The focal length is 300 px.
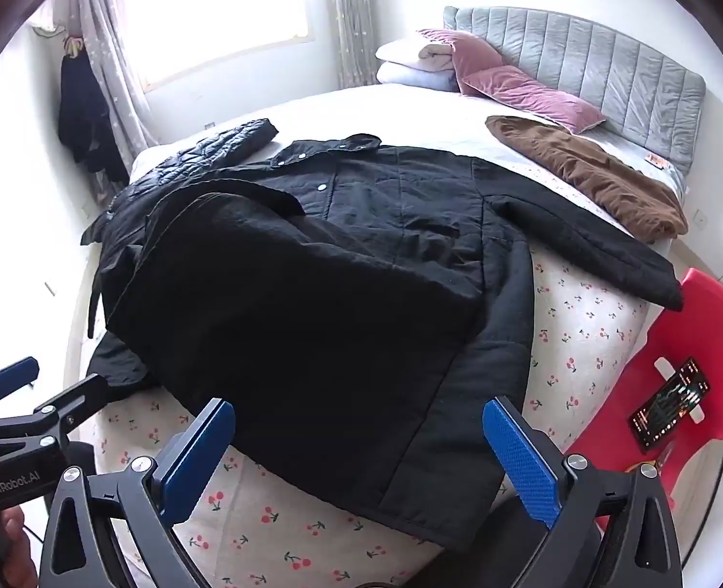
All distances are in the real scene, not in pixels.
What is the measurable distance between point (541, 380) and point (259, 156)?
2.450ft

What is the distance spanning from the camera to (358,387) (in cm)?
21.5

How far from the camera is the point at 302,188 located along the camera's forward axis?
0.479 meters

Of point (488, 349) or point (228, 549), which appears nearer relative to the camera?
point (228, 549)

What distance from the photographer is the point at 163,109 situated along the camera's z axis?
4.888 ft

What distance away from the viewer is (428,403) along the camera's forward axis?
0.681 feet

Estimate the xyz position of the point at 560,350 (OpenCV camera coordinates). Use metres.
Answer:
(0.197, 0.052, 0.244)

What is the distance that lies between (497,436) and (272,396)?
0.532 ft

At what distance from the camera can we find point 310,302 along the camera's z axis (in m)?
0.212

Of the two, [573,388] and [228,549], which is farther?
[573,388]

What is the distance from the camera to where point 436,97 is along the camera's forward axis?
111.9cm

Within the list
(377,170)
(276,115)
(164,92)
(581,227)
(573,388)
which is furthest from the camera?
(164,92)

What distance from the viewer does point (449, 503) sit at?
152 millimetres

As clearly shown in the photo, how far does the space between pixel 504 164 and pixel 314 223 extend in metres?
0.477

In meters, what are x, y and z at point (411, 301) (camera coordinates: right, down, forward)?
(0.041, 0.006, 0.245)

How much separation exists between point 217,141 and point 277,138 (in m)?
0.183

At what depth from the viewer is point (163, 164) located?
619 mm

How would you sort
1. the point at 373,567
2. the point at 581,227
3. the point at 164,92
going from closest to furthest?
the point at 373,567
the point at 581,227
the point at 164,92

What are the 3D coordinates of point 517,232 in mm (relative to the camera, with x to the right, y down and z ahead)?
(206, -84, 350)

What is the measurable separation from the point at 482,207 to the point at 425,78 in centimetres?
136.1

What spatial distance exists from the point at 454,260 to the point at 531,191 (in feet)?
0.799

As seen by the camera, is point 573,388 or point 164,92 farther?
point 164,92

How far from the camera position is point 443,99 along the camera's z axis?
1094 mm
